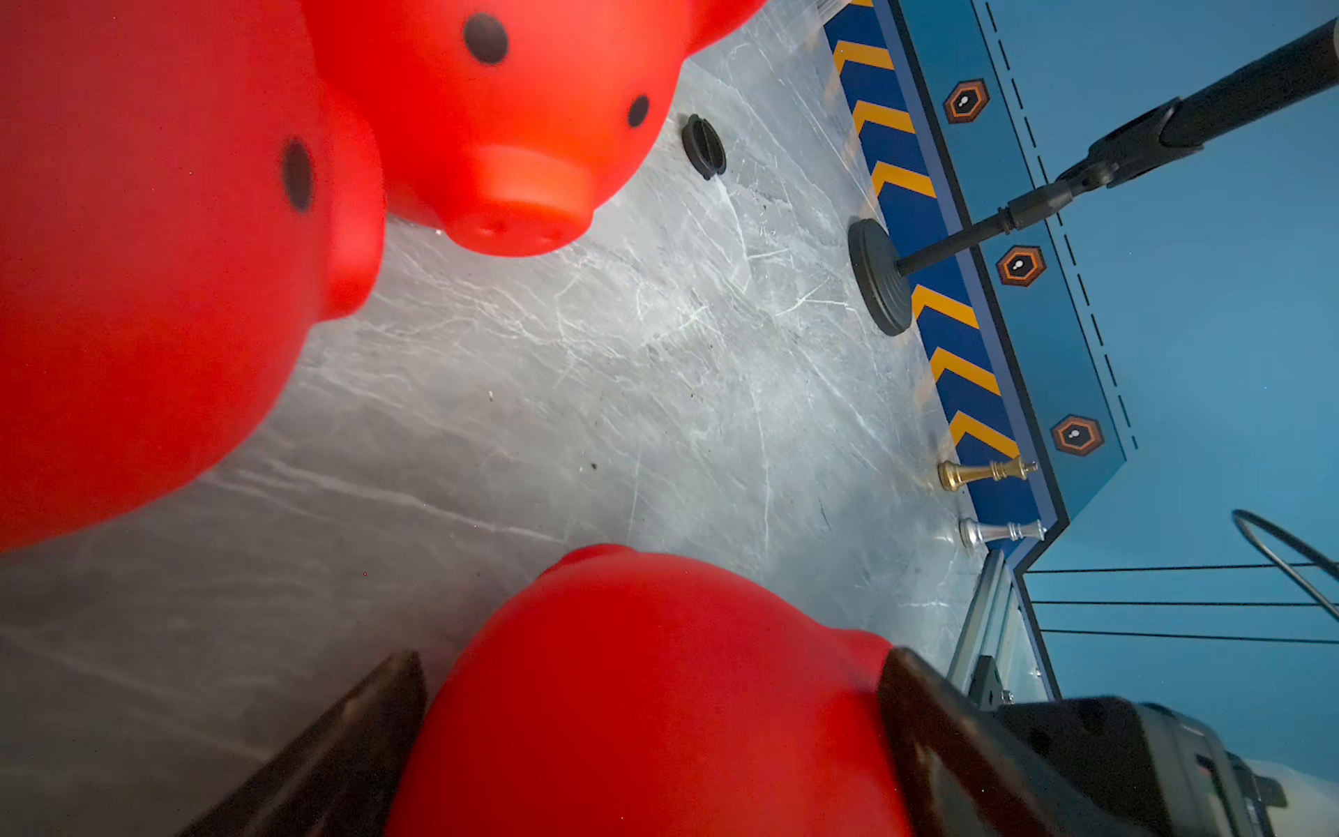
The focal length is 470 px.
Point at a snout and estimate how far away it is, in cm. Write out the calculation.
Position in the image: (518, 199)
Edge pixels: (441, 193), (592, 211)
Apparent size = √((592 - 441)² + (211 - 193)²) = 152 px
Actual size ≈ 3.4 cm
Depth = focal length · actual size / apparent size = 470 · 3.4 / 152 = 10.5 cm
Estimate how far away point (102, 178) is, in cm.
3.5
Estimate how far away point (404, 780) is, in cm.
7.8
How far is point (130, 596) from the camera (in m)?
0.09
